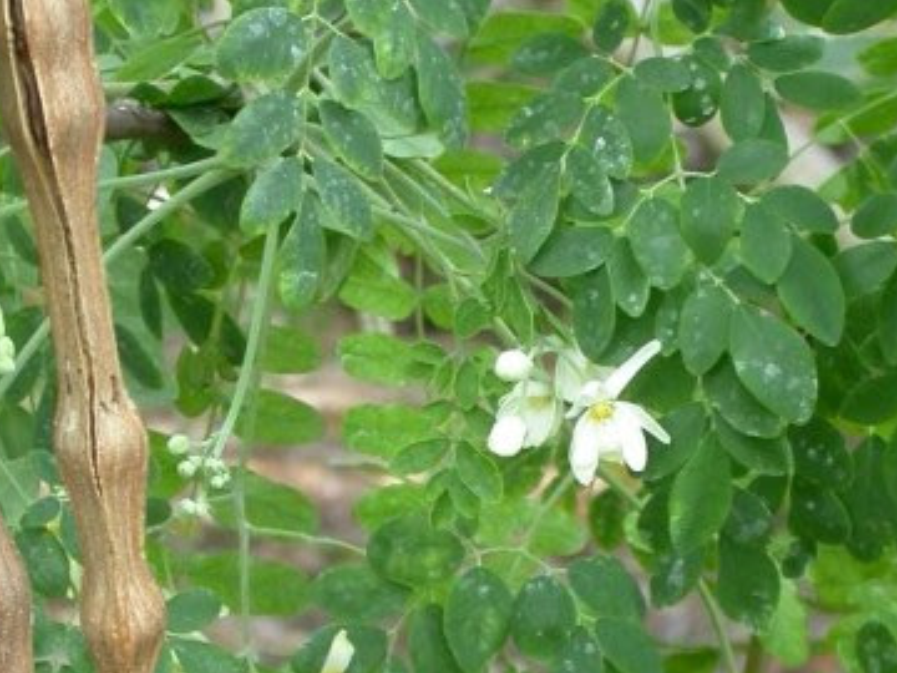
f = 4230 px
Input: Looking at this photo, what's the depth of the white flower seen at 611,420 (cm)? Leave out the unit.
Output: 83.9
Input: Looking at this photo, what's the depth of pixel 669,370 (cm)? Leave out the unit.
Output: 85.2
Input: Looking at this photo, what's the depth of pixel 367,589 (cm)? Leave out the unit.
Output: 88.1
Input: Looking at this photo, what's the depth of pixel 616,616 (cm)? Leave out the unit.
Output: 87.4
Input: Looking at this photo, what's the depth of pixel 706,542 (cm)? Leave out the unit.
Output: 84.9
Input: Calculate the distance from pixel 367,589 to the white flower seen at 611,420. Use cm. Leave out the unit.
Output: 7.2
